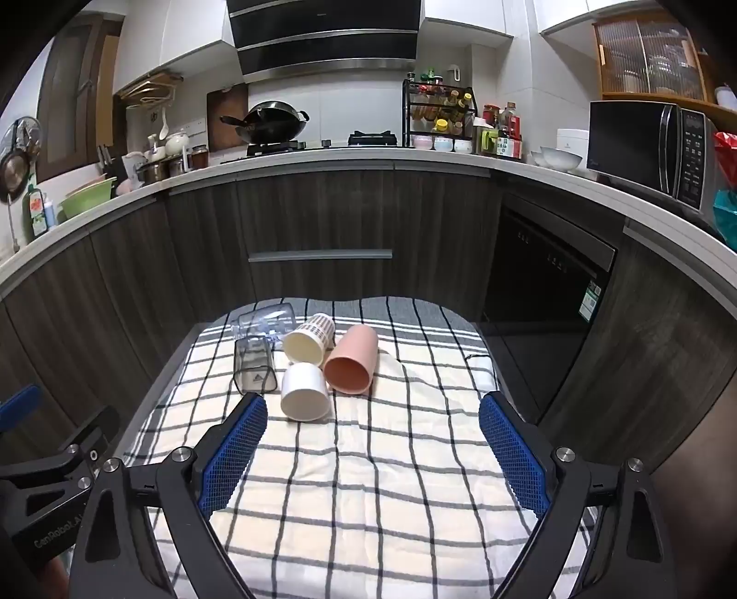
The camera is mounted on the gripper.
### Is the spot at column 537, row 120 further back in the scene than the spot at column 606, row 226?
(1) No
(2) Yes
2

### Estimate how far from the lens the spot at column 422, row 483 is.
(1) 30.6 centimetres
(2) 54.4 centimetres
1

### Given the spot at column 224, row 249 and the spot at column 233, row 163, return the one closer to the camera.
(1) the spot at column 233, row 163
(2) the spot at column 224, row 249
1

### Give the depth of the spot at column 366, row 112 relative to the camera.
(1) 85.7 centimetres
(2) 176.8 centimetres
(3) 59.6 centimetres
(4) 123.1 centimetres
4

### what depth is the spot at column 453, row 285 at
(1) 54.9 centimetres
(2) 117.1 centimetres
2

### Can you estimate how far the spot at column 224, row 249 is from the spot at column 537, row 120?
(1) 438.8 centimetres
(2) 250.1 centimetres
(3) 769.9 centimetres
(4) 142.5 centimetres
4

